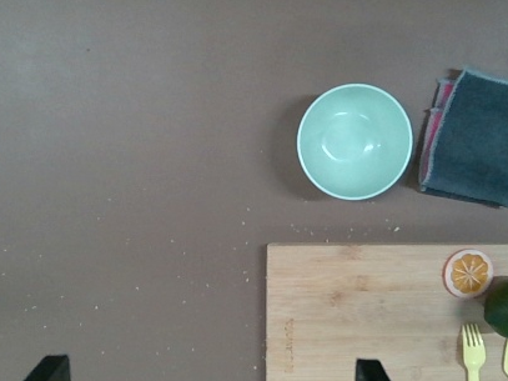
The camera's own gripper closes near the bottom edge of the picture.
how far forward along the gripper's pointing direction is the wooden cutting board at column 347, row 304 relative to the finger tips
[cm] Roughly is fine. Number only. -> 38
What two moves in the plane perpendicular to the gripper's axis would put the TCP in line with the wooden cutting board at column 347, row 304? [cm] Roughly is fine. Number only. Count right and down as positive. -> [+13, +11]
